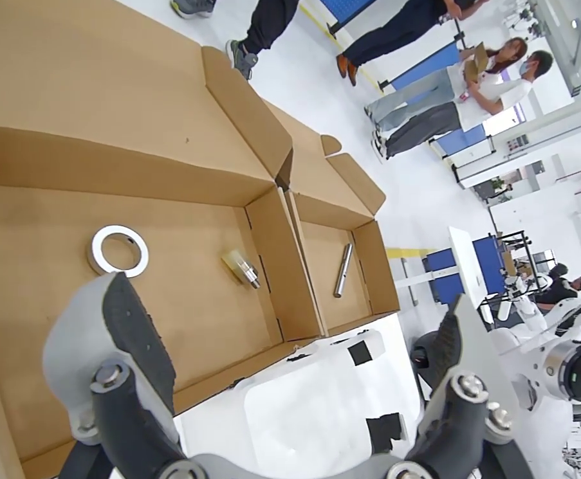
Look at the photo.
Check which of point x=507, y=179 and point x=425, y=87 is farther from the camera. It would be point x=507, y=179.
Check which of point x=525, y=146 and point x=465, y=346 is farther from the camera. It would be point x=525, y=146.
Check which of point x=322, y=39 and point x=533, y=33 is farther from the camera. It would be point x=533, y=33.
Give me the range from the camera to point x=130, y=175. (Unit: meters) It's 0.29 m away.
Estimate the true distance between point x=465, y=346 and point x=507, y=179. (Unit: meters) I'd say 6.48 m.
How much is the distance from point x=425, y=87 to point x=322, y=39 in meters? 1.05 m or so.
